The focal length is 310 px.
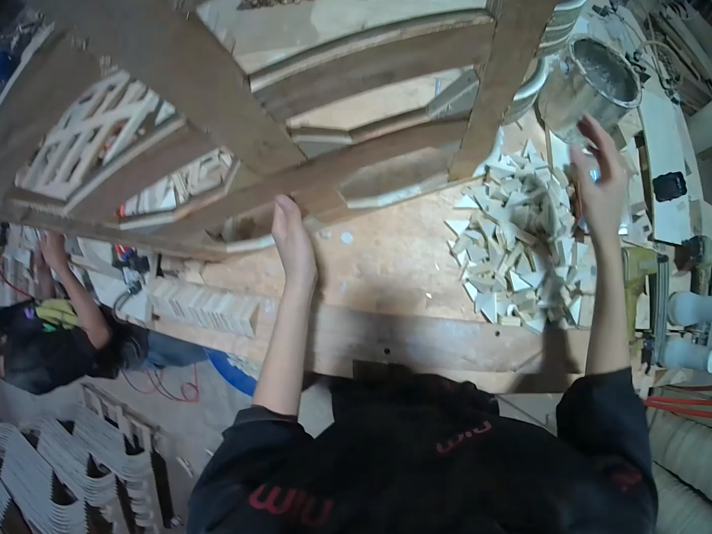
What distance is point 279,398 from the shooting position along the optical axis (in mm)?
337

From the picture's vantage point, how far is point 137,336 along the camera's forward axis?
2.369ft

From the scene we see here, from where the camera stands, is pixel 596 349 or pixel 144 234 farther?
pixel 144 234

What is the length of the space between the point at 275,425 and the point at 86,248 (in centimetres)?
50.0

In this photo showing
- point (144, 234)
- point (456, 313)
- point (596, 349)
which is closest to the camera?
point (596, 349)

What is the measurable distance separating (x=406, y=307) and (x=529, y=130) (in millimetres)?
442

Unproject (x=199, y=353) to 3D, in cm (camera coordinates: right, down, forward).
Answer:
(-57.0, 32.0, 101.1)

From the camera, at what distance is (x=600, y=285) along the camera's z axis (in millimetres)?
278

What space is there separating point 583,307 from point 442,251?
282mm

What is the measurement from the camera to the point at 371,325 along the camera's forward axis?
514 mm

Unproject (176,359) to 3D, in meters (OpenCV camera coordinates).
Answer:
(-0.618, 0.325, 0.922)

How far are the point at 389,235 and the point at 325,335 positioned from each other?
21.1 centimetres

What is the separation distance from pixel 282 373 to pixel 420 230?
34.8cm

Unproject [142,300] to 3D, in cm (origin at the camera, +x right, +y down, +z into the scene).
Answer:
(-47.4, 7.7, 57.5)

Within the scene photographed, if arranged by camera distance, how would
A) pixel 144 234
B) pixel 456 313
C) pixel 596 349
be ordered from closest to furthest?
pixel 596 349 < pixel 144 234 < pixel 456 313

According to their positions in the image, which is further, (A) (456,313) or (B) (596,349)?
(A) (456,313)

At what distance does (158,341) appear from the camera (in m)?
0.803

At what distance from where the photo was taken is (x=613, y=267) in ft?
0.824

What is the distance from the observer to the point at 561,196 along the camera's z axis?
0.465 meters

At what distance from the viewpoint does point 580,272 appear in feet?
1.406

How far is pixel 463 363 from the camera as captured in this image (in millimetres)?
485

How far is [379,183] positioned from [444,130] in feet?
0.921
